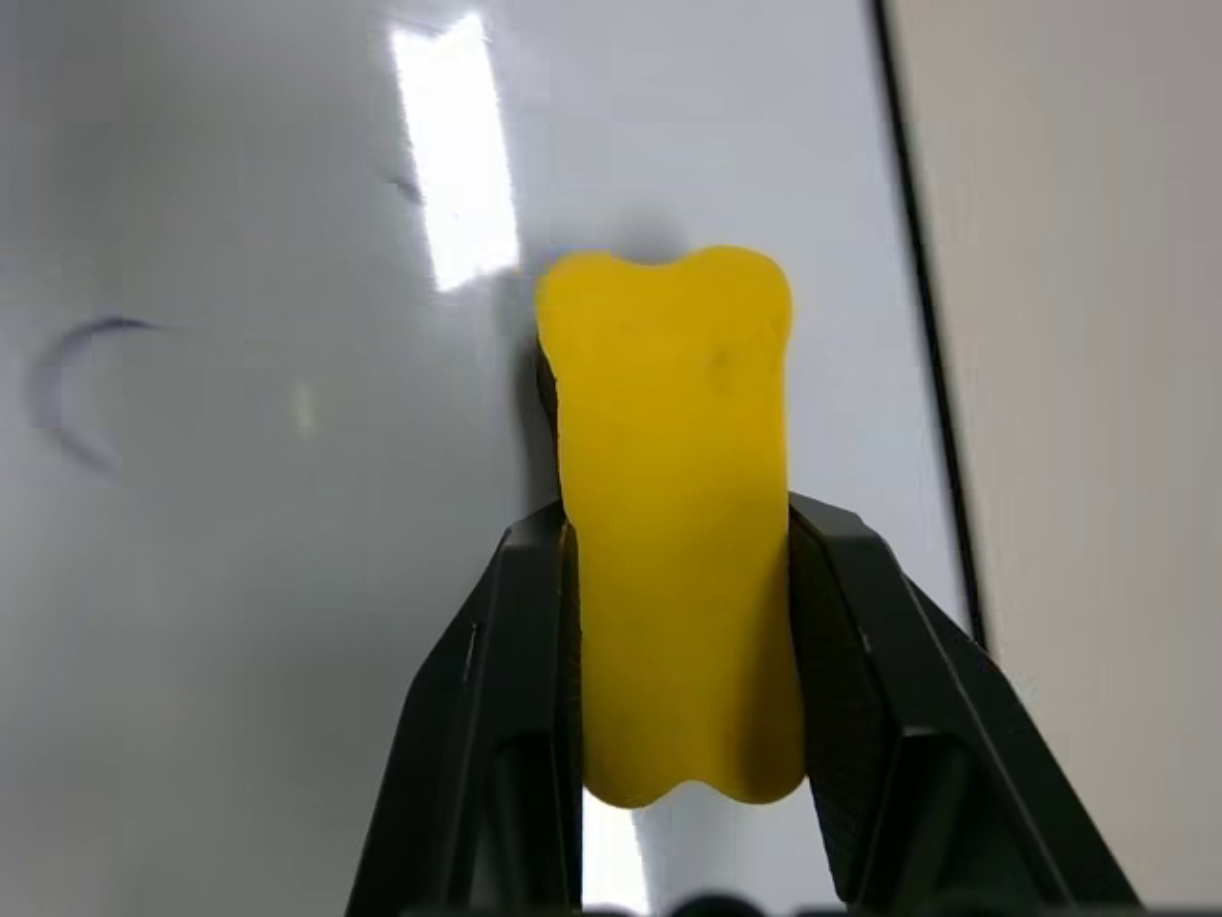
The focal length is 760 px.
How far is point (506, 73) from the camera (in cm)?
11.1
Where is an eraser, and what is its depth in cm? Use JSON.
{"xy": [674, 535], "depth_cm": 8.7}
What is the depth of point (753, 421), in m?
0.090
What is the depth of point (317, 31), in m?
0.104
